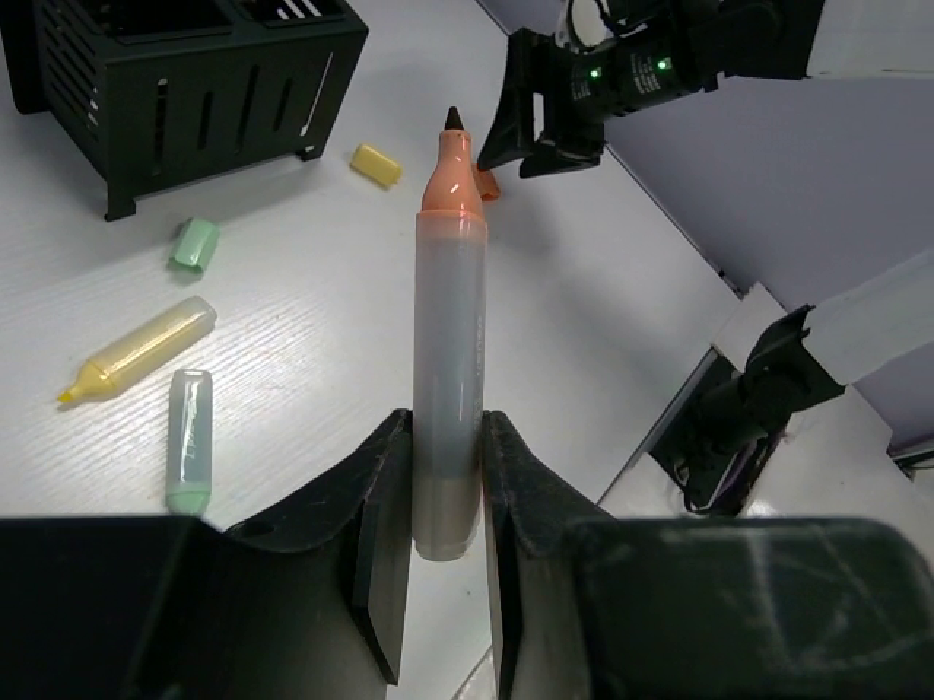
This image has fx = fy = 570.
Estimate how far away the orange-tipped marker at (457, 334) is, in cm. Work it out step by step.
Physical size ≈ 1.5 cm
Opposite edges: (415, 334), (483, 335)
Size in the image = √((483 − 415)² + (335 − 334)²) = 68 px
Distance from the camera = focal length × physical size ÷ size in the image = 570 × 1.5 ÷ 68 = 12.6 cm
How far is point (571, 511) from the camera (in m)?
0.082
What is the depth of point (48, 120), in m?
0.392
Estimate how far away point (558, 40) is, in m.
0.475
